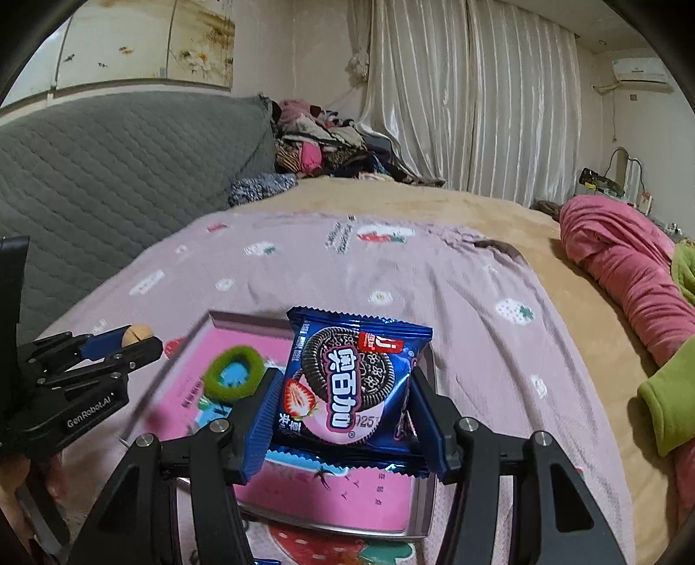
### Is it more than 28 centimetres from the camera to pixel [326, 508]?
nope

